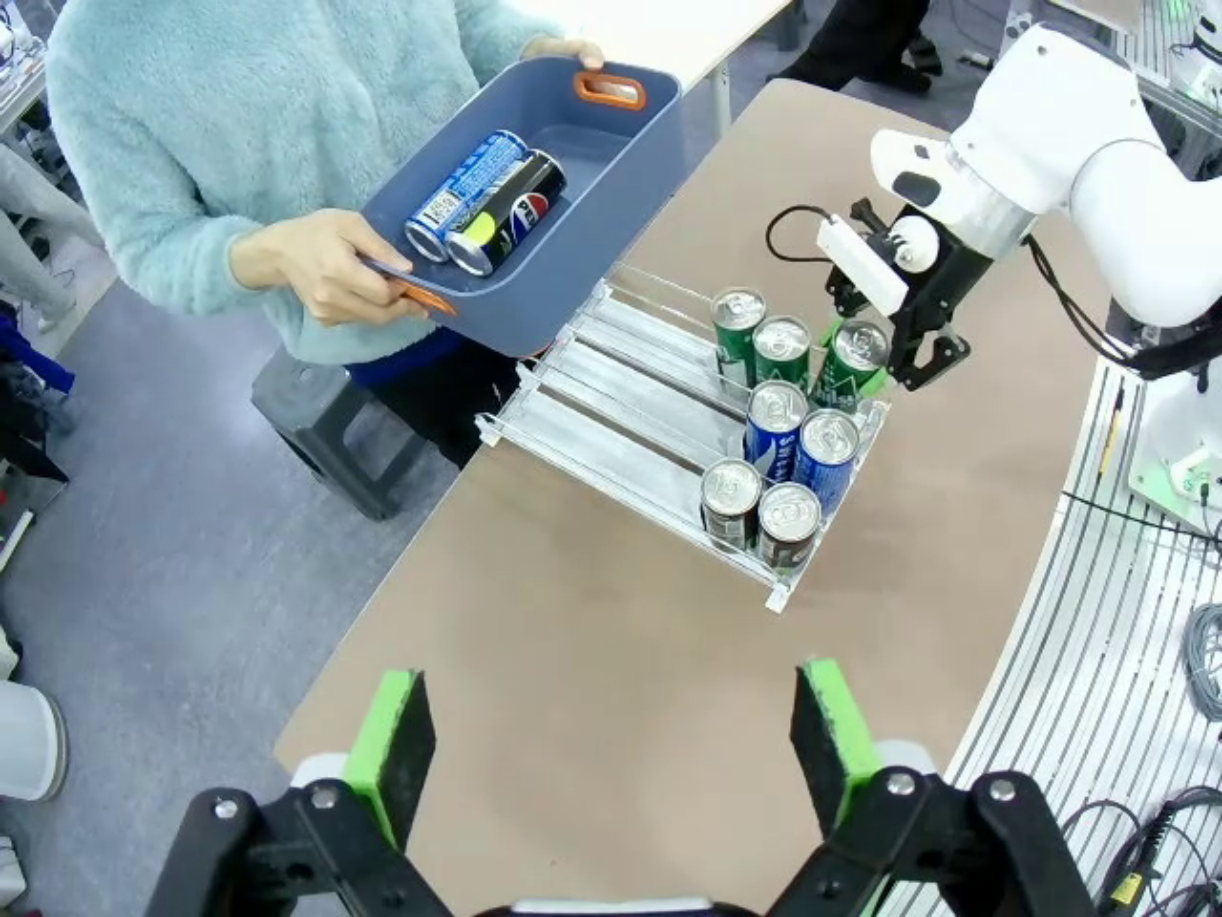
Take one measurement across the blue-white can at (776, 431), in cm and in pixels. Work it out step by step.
Actual span ≈ 4.3 cm
Edge pixels: (747, 425), (796, 436)
Apparent span = √((796 − 747)² + (436 − 425)²) = 50 px
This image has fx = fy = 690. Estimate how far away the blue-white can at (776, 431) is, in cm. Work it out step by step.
Distance from the camera = focal length × actual span / apparent span = 690 × 4.3 / 50 = 59.3 cm
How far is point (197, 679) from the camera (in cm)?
165.2
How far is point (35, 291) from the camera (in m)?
2.27
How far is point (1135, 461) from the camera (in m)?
0.75
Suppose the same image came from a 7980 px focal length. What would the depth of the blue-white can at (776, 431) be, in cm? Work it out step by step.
Distance from the camera = focal length × actual span / apparent span = 7980 × 4.3 / 50 = 686.3 cm
